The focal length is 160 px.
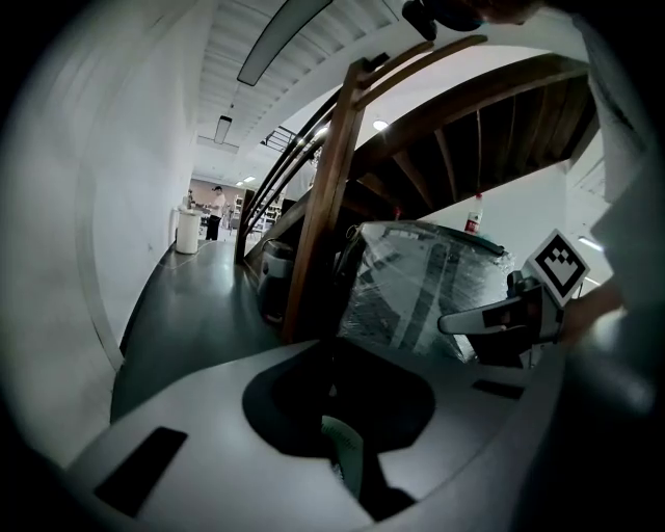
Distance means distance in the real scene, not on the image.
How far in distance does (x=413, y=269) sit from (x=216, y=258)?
3041mm

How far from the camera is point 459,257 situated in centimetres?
44.3

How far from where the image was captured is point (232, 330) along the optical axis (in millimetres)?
1099

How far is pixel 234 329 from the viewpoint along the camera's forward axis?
1.115 meters

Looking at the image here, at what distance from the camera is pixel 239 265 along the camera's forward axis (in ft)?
8.054

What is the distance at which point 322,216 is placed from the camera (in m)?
0.910

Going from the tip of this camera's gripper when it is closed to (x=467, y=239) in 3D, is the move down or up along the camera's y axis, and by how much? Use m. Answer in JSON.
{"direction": "up", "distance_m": 0.138}

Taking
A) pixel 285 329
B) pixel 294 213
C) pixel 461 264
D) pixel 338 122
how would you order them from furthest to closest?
pixel 294 213 > pixel 285 329 > pixel 338 122 > pixel 461 264

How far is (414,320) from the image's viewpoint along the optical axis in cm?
52.4

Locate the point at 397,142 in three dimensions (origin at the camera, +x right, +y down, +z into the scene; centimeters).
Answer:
(36.7, -66.0, 69.0)

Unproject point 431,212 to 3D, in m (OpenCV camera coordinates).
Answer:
(1.176, -0.599, 1.585)

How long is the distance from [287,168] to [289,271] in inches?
42.41

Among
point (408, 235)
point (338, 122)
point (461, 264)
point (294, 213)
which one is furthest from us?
point (294, 213)

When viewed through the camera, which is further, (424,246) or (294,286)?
(294,286)

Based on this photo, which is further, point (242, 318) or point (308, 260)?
point (242, 318)

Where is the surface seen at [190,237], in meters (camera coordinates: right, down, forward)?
(-2.403, -0.464, 2.178)

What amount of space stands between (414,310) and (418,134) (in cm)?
85.0

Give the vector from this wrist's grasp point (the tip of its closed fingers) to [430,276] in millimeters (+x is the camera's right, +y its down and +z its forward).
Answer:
(346, -9, 387)

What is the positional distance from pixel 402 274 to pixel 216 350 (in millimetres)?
1227

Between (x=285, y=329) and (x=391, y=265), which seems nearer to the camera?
(x=391, y=265)

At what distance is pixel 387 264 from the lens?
0.591m

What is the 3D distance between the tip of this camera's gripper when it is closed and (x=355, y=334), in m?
0.642

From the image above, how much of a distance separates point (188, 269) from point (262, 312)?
1426 millimetres

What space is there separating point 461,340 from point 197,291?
7.007 ft

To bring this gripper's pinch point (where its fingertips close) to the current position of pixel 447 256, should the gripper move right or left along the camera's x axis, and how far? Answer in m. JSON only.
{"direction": "right", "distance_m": 0.396}

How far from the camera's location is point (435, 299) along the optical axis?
1.586ft

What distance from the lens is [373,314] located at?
633 mm
